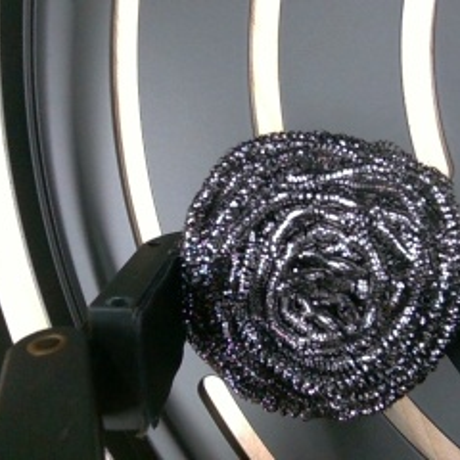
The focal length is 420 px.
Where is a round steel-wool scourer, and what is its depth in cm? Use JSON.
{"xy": [324, 253], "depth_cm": 6.3}
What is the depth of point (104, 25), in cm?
11.8
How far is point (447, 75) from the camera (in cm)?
10.7
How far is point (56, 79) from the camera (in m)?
0.120
